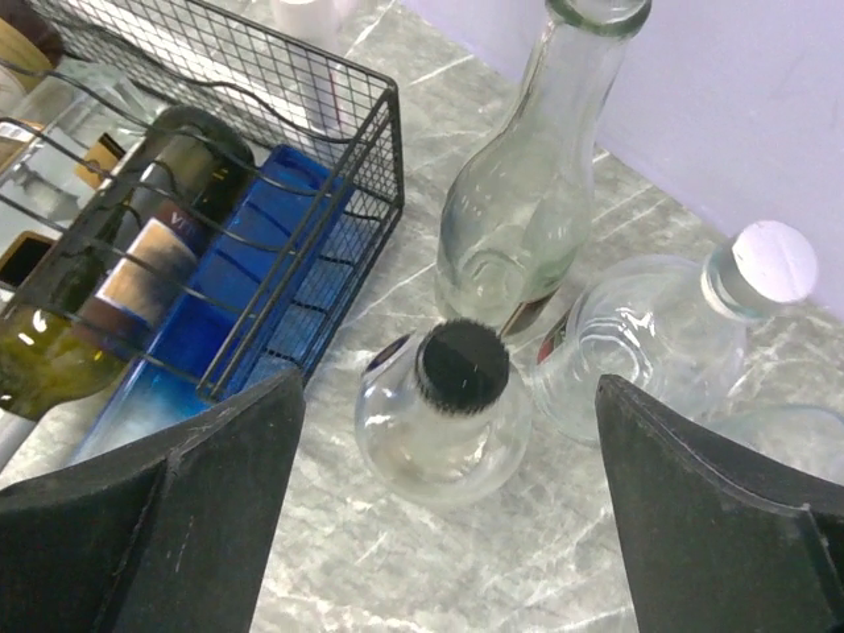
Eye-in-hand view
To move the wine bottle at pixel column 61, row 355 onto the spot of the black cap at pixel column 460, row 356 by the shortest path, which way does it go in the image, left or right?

Right.

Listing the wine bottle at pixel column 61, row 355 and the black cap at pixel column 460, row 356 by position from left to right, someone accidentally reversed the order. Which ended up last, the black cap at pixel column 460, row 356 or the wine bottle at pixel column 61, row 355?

The wine bottle.

